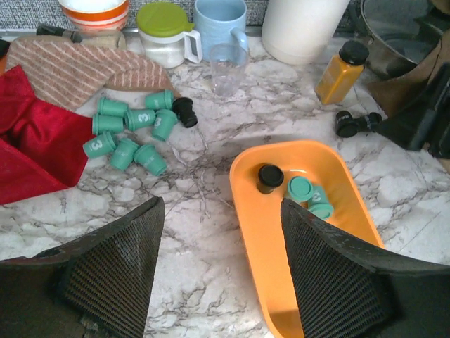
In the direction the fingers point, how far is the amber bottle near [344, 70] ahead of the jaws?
The forward distance from the fingertips along the tool axis to the amber bottle near [344, 70] is 31.9 cm.
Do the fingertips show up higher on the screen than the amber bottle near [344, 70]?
No.
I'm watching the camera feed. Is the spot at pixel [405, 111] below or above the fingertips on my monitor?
The spot at pixel [405, 111] appears above the fingertips in the 2D image.
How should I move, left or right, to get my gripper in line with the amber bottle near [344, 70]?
Measured against the claw, the amber bottle near [344, 70] lies right.
